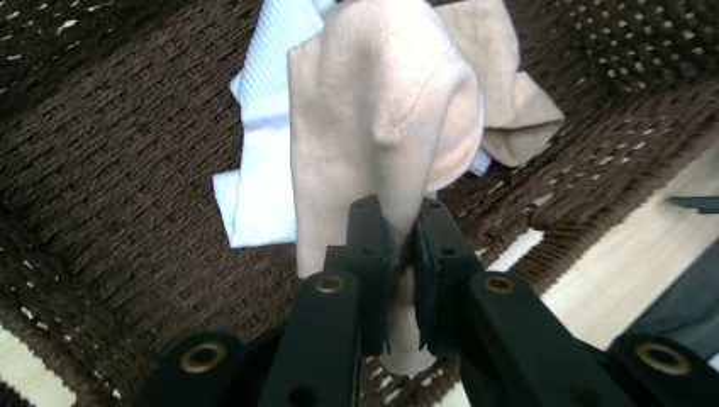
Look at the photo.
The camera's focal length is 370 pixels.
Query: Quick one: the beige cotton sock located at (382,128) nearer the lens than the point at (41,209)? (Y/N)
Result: Y
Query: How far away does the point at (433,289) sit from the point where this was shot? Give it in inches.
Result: Estimated at 3.1 in.
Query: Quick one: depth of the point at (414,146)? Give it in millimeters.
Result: Roughly 91 mm.
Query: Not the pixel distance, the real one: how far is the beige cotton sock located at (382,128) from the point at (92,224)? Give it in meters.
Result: They're about 0.218 m apart.
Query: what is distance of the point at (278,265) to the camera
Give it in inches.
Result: That's 9.7 in.
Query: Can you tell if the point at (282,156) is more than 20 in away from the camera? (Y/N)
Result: N
